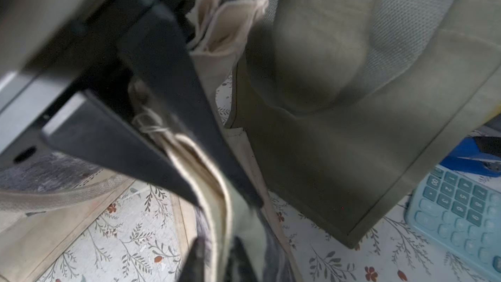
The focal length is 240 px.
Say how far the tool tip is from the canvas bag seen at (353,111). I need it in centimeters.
18.9 centimeters away.

